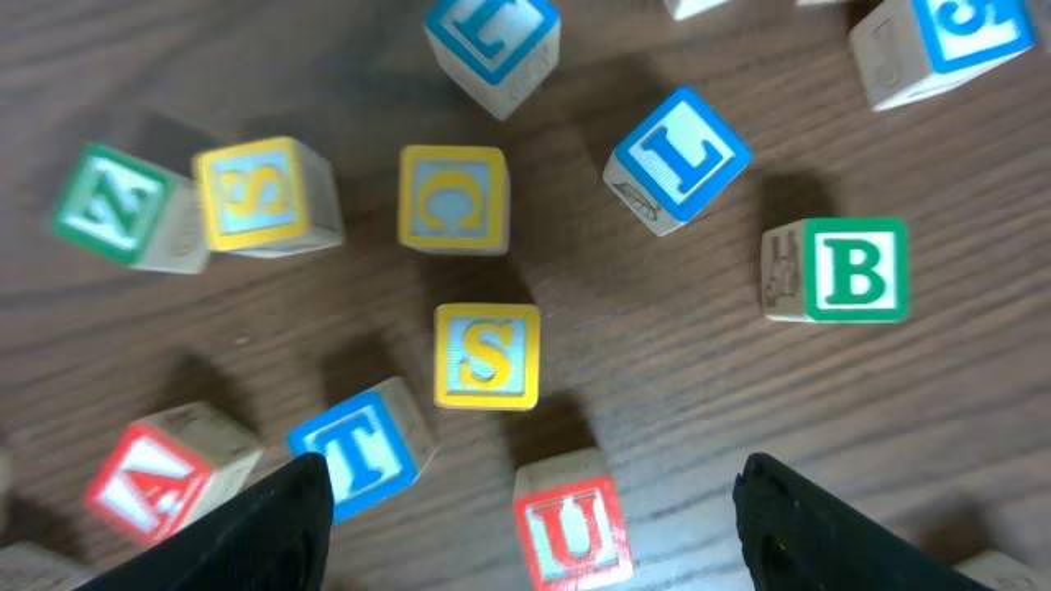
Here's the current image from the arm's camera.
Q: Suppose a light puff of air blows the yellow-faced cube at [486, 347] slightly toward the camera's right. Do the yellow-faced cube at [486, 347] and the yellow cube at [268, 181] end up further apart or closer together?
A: Further apart.
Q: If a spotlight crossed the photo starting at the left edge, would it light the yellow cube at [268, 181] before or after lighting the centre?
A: Before.
